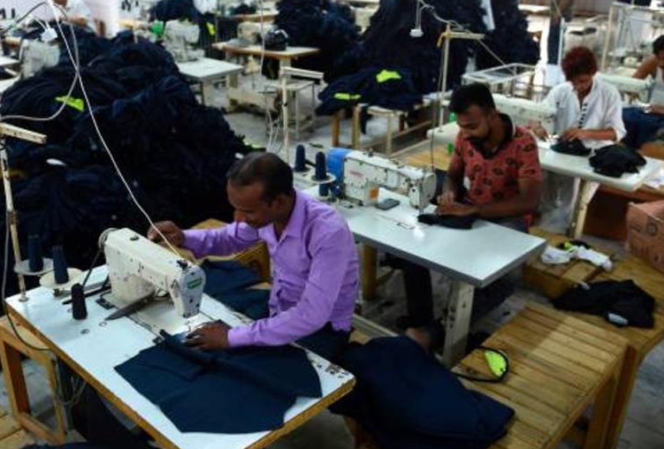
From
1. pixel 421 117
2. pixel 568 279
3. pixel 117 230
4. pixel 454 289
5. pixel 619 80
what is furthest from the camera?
pixel 421 117

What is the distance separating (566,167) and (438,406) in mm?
2251

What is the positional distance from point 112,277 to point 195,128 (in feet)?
7.63

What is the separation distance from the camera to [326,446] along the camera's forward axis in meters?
2.86

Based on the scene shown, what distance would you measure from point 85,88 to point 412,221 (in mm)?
2272

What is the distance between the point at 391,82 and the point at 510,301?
2963 mm

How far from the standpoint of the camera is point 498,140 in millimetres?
3348

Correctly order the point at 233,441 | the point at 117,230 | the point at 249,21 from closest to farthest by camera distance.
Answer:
1. the point at 233,441
2. the point at 117,230
3. the point at 249,21

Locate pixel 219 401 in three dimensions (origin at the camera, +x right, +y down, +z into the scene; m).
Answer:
(-0.29, 0.46, 1.80)

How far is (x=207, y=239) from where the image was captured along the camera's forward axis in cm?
251

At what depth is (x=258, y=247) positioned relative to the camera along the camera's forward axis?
353cm

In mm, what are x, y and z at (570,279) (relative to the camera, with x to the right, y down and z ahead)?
(1165, 269, 3476)

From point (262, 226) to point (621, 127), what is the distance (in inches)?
118

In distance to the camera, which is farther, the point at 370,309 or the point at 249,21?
the point at 249,21

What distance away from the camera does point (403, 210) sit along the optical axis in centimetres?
322

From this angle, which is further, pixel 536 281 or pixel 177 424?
pixel 536 281

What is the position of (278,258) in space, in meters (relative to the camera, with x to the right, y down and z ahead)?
(-0.18, 0.11, 2.34)

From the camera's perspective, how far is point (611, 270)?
3.49 m

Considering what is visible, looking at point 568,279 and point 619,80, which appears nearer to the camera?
point 568,279

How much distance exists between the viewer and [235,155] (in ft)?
15.6

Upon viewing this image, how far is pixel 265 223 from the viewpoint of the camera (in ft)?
6.89

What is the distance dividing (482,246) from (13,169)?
291 cm

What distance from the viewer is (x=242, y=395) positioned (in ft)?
6.00
